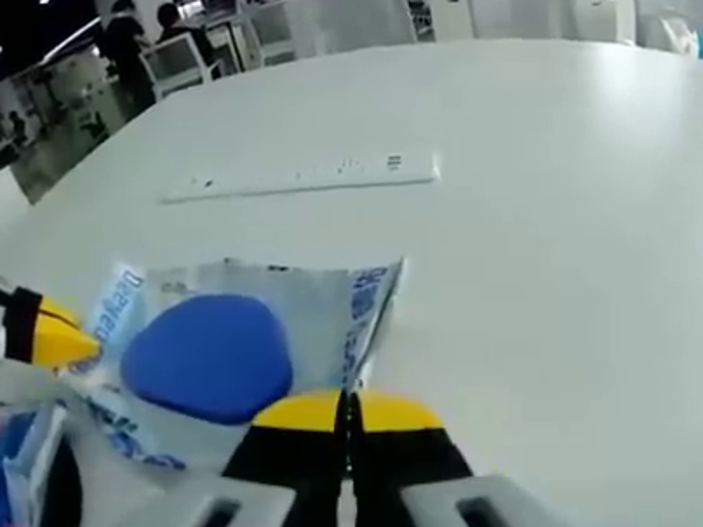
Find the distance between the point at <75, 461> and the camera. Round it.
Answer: 0.15 metres
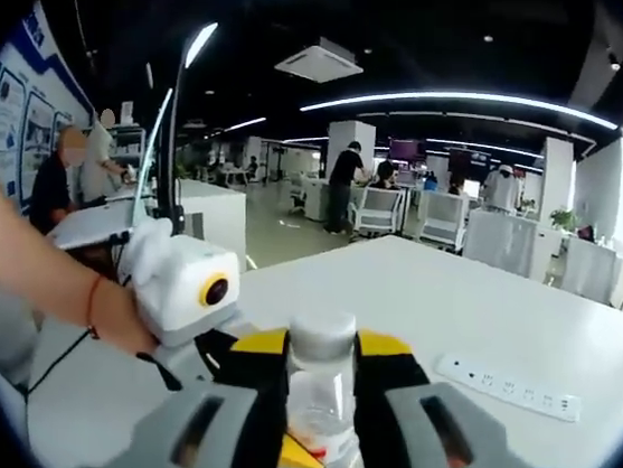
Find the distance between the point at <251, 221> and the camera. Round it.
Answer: 4.08 metres
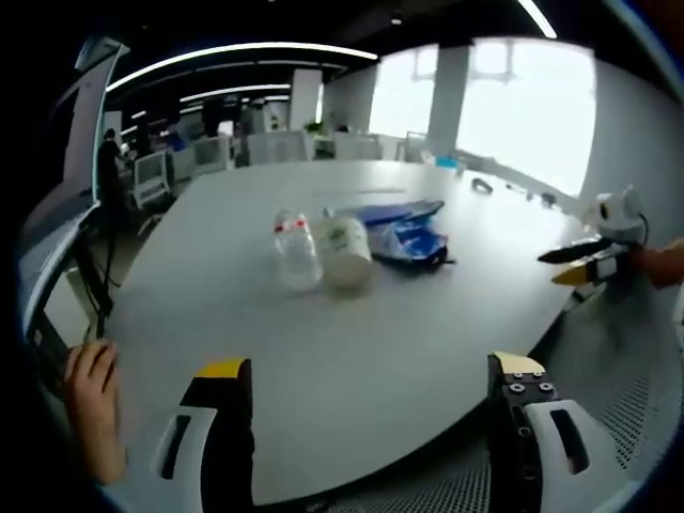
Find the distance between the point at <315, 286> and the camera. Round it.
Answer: 0.28 metres
